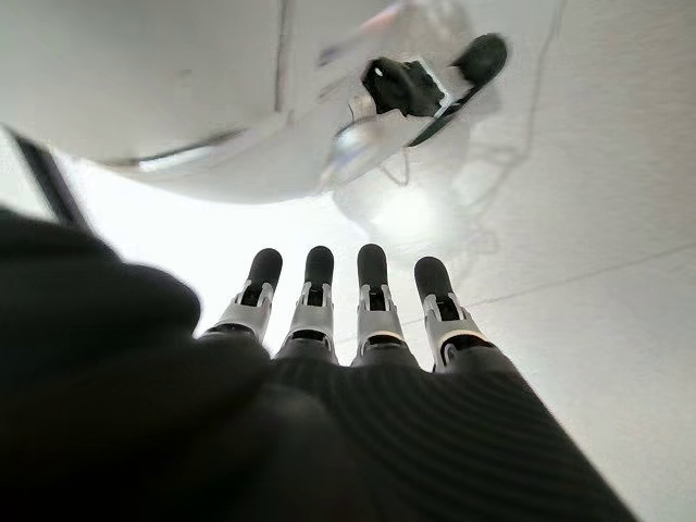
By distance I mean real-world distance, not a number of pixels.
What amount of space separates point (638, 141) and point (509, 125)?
203 millimetres

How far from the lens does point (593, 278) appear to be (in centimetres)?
54.8

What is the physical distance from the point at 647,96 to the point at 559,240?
0.837ft

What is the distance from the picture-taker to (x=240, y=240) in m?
0.651

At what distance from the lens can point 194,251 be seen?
669mm

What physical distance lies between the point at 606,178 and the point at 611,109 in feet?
0.350

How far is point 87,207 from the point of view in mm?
664

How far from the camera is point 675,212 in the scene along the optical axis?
0.519 metres

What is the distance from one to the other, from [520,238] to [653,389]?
1.241 ft

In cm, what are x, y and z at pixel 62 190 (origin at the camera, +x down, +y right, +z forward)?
(-13.7, -49.1, 61.8)

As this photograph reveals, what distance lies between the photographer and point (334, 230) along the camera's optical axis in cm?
61.6

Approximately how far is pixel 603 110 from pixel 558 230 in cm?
19.3

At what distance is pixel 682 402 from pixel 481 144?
1.999 feet

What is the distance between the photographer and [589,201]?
525 mm

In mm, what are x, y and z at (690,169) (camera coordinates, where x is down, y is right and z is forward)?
(-151, 600, 509)

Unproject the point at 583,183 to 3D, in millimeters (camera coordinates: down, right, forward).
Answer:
(-128, 424, 522)

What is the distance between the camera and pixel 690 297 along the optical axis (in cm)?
54.3

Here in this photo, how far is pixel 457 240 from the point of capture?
57.6 centimetres
